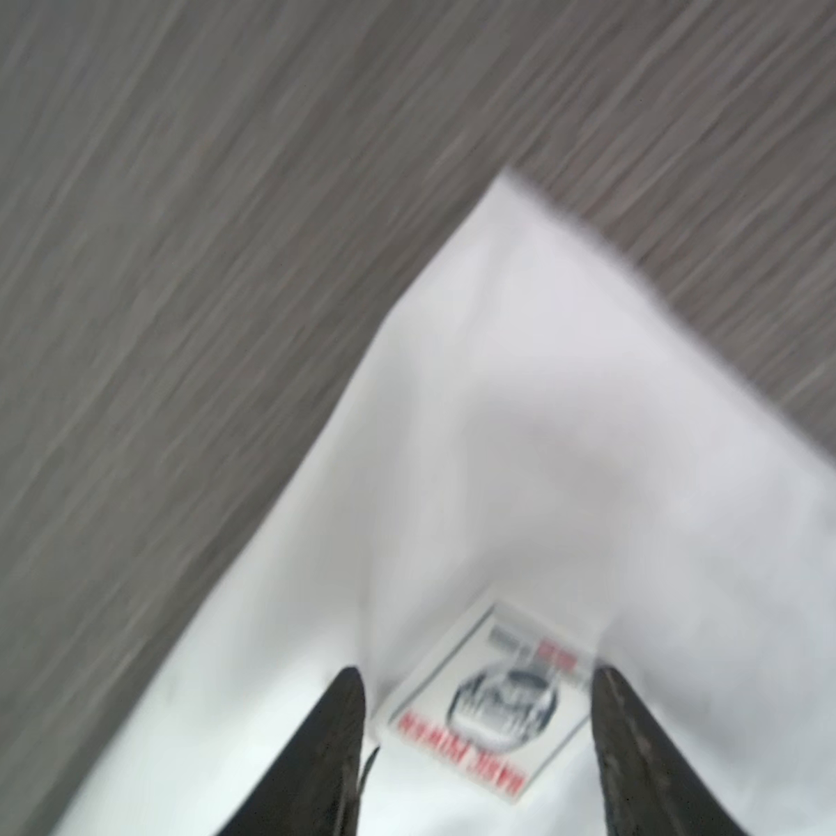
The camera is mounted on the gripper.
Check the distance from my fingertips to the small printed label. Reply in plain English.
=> The gap between the jaw tips and the small printed label is about 0.5 inches.
